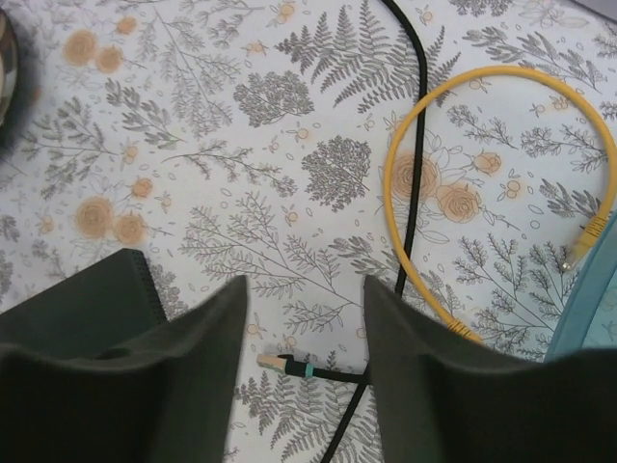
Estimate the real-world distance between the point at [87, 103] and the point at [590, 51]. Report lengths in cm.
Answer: 44.4 cm
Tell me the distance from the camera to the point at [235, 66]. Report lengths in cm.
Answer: 34.5 cm
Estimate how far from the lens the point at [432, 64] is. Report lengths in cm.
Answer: 30.9 cm
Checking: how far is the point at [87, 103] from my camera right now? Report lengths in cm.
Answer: 37.2 cm
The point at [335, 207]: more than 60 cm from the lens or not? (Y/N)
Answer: N
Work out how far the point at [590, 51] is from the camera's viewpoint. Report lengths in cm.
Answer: 28.7 cm
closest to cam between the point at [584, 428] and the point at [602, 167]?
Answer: the point at [584, 428]
